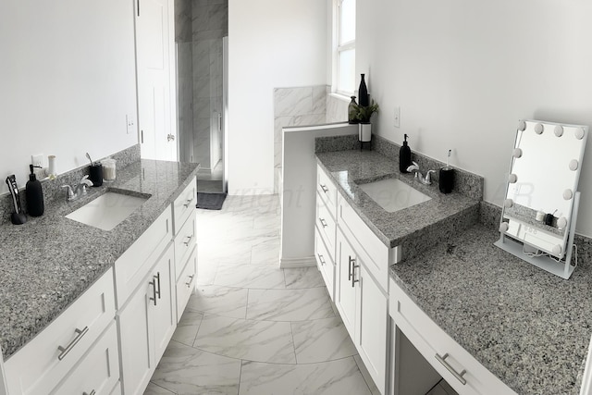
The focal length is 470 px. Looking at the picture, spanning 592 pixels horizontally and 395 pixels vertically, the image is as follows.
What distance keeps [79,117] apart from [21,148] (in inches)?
19.7

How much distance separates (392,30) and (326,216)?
1.22 m

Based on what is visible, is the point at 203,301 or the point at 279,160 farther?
the point at 279,160

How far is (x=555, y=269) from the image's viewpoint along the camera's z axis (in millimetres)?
1407

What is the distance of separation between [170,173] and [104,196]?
0.49m

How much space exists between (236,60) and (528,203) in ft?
14.5

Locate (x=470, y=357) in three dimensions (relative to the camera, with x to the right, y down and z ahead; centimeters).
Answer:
(42, 39, 113)

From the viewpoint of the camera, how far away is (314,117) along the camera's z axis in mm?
5613

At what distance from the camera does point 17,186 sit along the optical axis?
70.6 inches

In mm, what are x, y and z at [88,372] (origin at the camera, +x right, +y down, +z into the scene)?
(-618, 520, 1395)

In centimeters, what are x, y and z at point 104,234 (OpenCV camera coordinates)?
(-68, 13, 167)

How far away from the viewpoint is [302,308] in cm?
293

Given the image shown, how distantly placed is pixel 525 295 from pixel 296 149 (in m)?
2.19

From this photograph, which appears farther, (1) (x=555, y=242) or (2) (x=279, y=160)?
(2) (x=279, y=160)

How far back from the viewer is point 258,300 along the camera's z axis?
120 inches

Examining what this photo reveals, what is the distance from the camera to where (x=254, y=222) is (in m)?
4.70

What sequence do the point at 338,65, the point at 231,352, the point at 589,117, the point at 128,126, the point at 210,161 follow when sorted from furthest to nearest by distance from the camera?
the point at 210,161 > the point at 338,65 > the point at 128,126 > the point at 231,352 > the point at 589,117

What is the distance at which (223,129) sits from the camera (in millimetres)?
5742

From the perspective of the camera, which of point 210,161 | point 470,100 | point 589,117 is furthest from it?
point 210,161

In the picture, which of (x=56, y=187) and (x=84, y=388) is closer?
(x=84, y=388)

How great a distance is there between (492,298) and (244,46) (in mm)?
4711

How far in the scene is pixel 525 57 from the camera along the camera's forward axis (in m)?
1.60

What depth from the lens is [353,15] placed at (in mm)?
4402
